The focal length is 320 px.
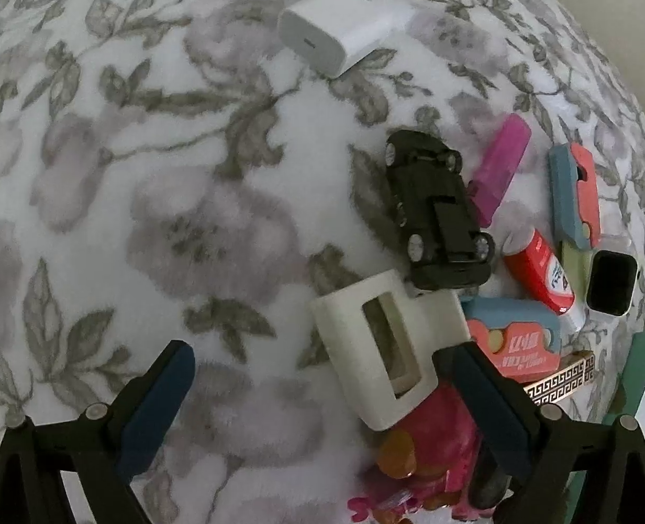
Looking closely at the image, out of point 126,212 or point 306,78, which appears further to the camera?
point 306,78

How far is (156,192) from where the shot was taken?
4.73 inches

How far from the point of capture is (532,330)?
0.415 ft

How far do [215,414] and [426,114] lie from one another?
0.173 metres

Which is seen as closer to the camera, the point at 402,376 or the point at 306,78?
the point at 402,376

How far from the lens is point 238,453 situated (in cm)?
11.6

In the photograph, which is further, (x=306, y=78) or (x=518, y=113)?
(x=518, y=113)

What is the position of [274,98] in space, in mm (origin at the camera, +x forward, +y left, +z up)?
(134, 22, 76)

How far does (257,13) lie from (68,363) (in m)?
0.202

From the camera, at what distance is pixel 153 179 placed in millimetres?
120

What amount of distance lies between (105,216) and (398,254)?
13.0 centimetres

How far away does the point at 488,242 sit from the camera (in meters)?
0.120

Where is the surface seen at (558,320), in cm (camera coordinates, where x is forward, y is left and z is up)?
(13.2, -12.2, -3.1)

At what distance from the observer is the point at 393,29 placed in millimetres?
151

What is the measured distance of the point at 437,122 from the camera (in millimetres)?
150

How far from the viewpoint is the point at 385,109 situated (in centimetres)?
14.4

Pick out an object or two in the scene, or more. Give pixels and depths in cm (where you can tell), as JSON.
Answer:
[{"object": "white charger", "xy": [338, 25], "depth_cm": 11.7}, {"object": "red tube", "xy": [542, 271], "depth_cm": 13.2}, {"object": "white plastic bracket", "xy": [385, 345]}, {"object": "black toy car", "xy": [437, 209], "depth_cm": 11.6}, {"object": "floral bedspread", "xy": [113, 156], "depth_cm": 11.7}, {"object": "purple stick", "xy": [500, 167], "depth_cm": 14.5}]

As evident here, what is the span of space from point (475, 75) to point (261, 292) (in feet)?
0.589
